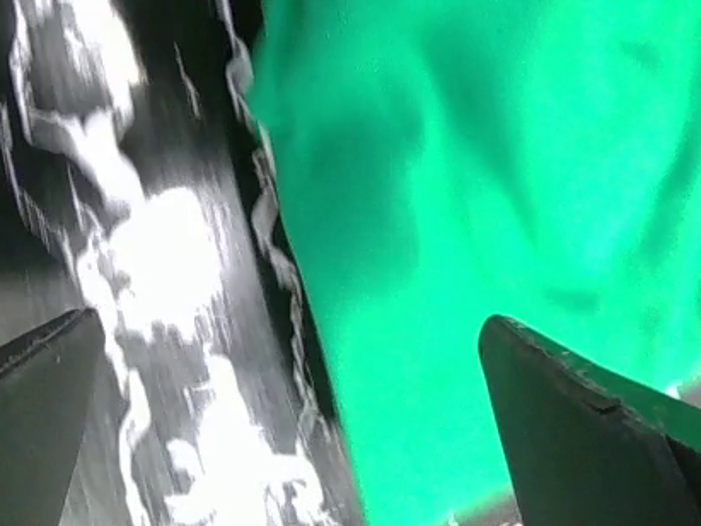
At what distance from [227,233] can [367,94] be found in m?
0.052

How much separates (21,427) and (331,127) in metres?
0.095

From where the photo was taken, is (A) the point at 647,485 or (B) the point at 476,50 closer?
(A) the point at 647,485

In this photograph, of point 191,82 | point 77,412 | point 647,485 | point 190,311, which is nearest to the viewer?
point 647,485

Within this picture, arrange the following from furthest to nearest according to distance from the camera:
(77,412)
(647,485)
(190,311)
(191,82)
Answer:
(190,311)
(191,82)
(77,412)
(647,485)

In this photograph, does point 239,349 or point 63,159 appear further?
point 239,349

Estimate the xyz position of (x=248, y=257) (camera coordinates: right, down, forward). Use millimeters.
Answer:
(-28, -2, 182)

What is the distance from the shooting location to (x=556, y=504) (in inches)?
4.42

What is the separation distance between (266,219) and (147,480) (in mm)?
91

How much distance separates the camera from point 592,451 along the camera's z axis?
0.100 m

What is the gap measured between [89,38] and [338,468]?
0.170 meters

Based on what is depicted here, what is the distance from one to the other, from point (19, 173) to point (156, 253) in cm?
3.9

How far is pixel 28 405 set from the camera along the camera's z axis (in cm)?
10.4

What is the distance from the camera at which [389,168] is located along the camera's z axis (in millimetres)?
166

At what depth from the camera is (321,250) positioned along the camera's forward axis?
0.556 feet

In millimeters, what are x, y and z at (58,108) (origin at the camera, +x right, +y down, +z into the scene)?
(-64, -34, 140)

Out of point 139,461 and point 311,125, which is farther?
point 139,461

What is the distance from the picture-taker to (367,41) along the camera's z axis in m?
0.153

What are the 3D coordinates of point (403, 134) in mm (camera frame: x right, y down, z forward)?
(13, -32, 164)

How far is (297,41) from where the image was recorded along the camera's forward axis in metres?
0.151

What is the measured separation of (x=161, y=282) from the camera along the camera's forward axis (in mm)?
172

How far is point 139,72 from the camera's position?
0.145 metres

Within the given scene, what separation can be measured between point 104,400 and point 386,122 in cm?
10.7
